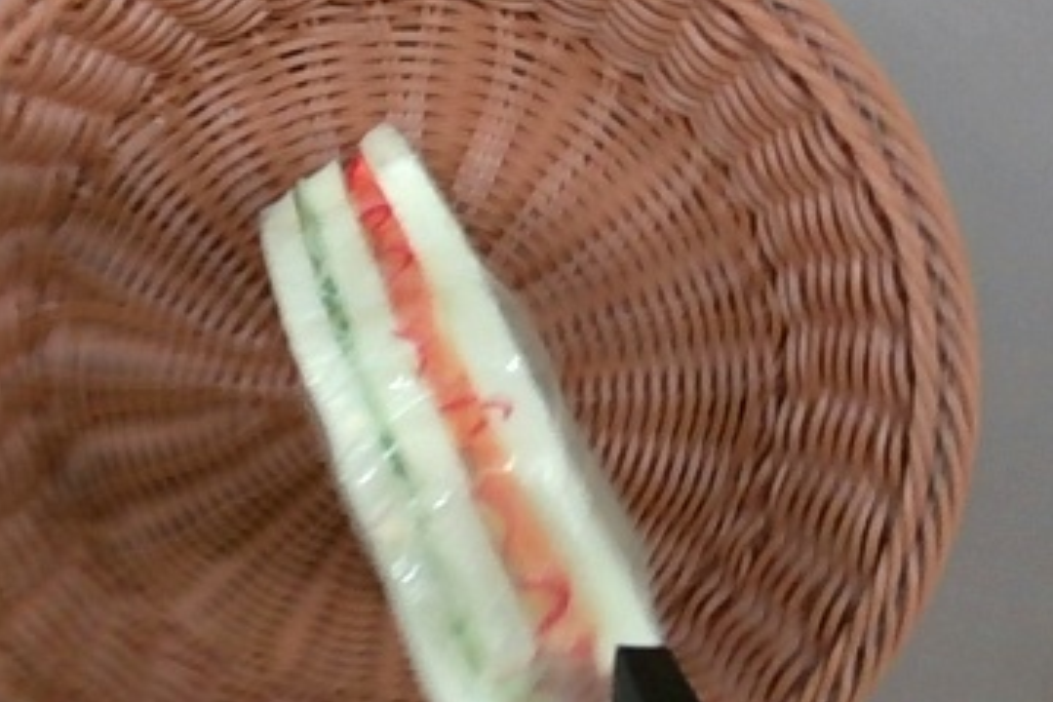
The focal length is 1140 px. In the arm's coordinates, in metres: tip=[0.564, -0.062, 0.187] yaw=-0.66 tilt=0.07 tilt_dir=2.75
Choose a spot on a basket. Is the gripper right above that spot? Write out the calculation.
Basket: at (100, 165)
Spot straight below the gripper: (346, 446)
Error right in the image ≈ -0.077 m
Error up in the image ≈ 0.060 m
Image right, in the arm's axes = (cos(yaw), sin(yaw)) = (cos(-0.66), sin(-0.66)) = (0.790, -0.613)
Image up, in the arm's axes = (-sin(yaw), cos(yaw)) = (0.613, 0.790)
Move = error right × image right + error up × image up = -0.077 × (0.790, -0.613) + 0.060 × (0.613, 0.790) = (-0.024, 0.095) m
New position = tip + move = (0.564, -0.062) + (-0.024, 0.095) = (0.540, 0.033) m
Distance to move = √((-0.024)² + 0.095²) = 0.098 m
Lined up (within 0.02 m)? 0.098 ≥ 0.02, so no
